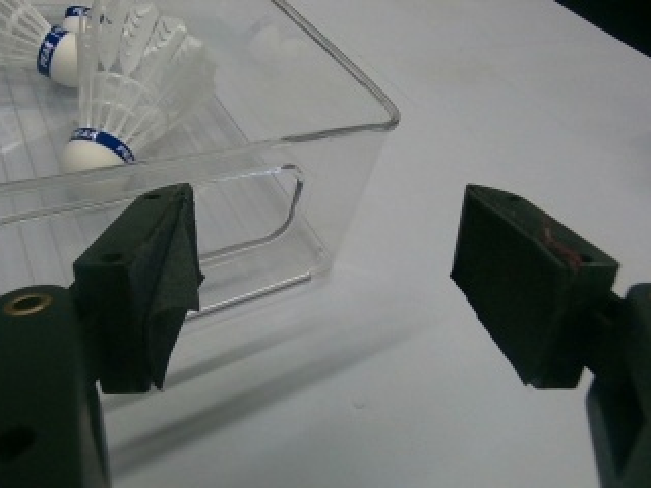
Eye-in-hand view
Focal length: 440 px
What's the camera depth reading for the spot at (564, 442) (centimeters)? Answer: About 16.3 cm
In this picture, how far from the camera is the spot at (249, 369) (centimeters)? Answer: About 14.9 cm
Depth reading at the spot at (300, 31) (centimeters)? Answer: About 17.2 cm
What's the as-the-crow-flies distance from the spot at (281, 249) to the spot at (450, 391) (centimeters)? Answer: About 8.7 cm
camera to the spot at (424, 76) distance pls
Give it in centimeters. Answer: About 34.9 cm
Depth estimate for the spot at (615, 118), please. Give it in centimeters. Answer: About 38.6 cm
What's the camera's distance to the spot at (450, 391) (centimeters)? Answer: About 16.5 cm
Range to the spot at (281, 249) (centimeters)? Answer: About 19.0 cm
